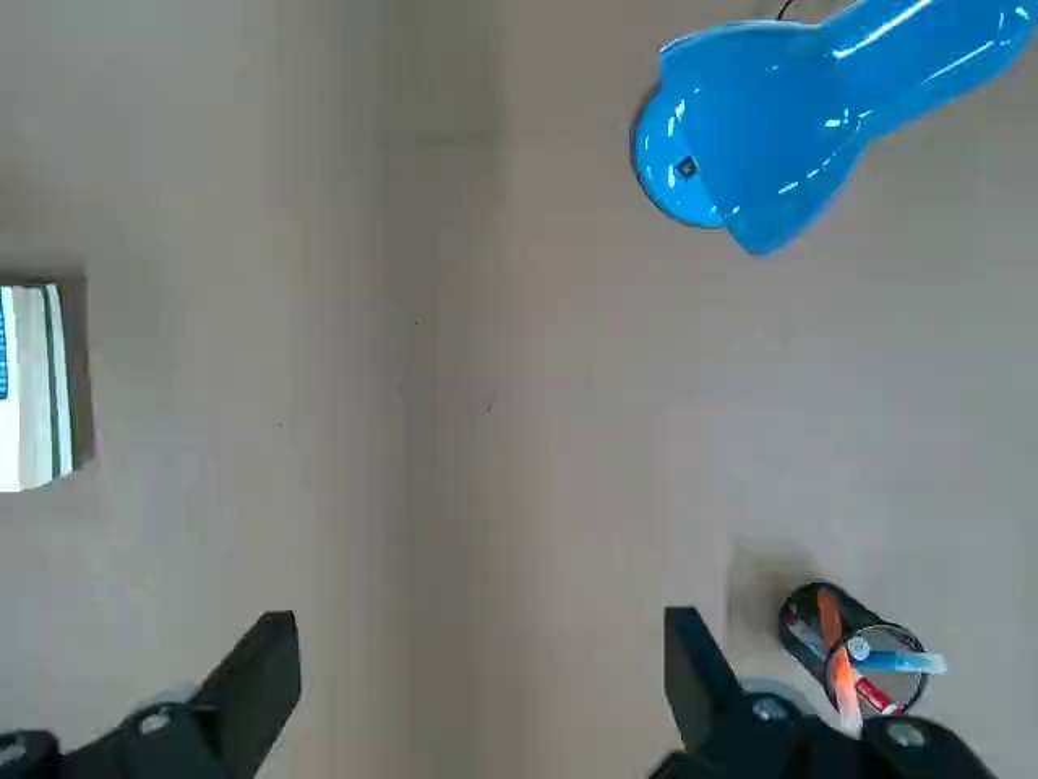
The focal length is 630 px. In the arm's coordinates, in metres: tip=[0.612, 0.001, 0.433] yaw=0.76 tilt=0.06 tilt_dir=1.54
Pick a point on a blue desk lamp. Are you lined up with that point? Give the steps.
Blue desk lamp: pixel (779, 122)
Going straight down, the gripper lands at: (493, 418)
Error right in the image ~ 0.121 m
Error up in the image ~ 0.157 m
Image right, in the arm's axes = (cos(yaw), sin(yaw)) = (cos(0.76), sin(0.76)) = (0.725, 0.689)
Image up, in the arm's axes = (-sin(yaw), cos(yaw)) = (-0.689, 0.725)
Move = error right * image right + error up * image up = 0.121 * (0.725, 0.689) + 0.157 * (-0.689, 0.725) = (-0.020, 0.197) m
Goal = tip + move = (0.612, 0.001) + (-0.020, 0.197) = (0.592, 0.198) m
Distance to move = sqrt((-0.020)**2 + 0.197**2) = 0.198 m
Lined up (within 0.02 m)? 0.198 >= 0.02, so no
